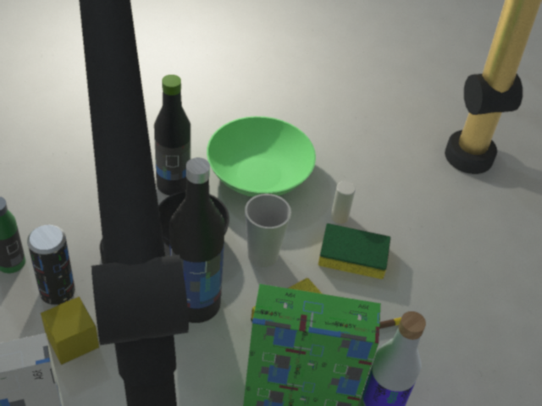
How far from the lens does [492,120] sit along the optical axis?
137.3 centimetres

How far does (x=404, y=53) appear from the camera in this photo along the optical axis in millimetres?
1682

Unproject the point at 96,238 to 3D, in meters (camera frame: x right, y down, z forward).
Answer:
(-0.285, 0.059, 1.280)

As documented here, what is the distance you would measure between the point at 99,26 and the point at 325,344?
470mm

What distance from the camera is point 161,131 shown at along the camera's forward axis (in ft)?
4.110

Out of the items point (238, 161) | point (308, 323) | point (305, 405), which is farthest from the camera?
point (238, 161)

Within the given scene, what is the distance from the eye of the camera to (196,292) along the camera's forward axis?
112.7 cm

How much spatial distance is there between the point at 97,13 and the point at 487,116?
84.8 cm

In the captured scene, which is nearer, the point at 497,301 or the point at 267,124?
the point at 497,301

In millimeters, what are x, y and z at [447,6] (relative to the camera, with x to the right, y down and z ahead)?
(409, -456, 1818)

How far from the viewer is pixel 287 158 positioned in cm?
142.3

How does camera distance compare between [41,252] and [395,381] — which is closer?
[395,381]

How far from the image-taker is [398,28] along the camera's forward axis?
5.720ft

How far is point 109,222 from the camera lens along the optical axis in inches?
24.36

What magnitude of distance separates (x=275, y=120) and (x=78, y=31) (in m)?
0.511

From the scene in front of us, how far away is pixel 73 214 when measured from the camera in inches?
51.60

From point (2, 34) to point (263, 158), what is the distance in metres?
0.631
